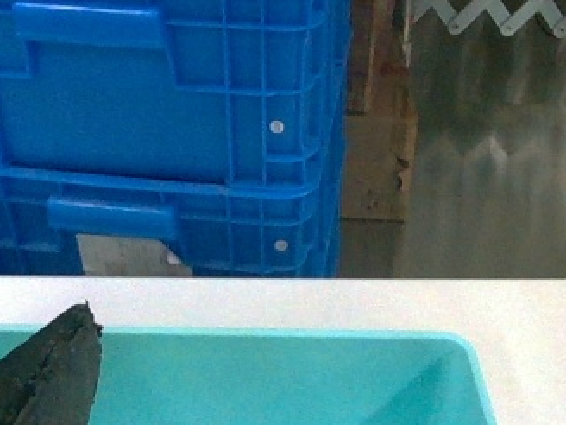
Where along the depth axis is the spot at (199, 50), counting from the camera in inches? Format: JSON
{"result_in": 19.2}

Quick sanity check: the spot at (534, 14) more than 30 inches out from the camera? Format: JSON
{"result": true}

Can you tell if the spot at (233, 12) is more than 8.5 inches away from the camera? Format: JSON
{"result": true}

Which of the spot at (90, 242) and the spot at (563, 18) is at the front, depth-wise? Format: JSON
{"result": "spot at (90, 242)"}

